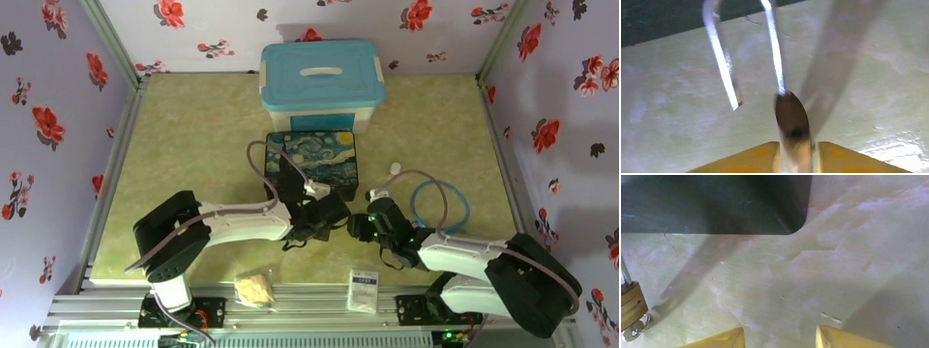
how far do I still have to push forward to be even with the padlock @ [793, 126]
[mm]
6 mm
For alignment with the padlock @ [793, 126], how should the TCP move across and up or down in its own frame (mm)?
left: 2 mm, up: 1 mm
